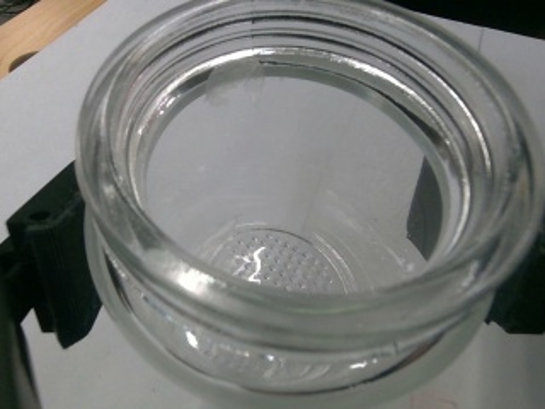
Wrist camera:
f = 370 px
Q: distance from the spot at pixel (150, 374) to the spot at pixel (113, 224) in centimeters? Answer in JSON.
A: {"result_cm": 14.9}
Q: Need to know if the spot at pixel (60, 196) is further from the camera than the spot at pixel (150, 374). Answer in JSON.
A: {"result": false}
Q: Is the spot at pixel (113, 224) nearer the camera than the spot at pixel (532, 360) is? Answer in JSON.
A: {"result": true}
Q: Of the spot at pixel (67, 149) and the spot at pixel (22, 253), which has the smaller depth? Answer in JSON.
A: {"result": "spot at pixel (22, 253)"}
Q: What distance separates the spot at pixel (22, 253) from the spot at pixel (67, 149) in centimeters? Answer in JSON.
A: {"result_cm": 23.5}
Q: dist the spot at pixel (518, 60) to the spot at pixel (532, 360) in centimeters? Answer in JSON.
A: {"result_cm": 31.4}
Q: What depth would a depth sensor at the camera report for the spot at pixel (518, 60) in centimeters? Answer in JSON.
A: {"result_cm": 39.4}
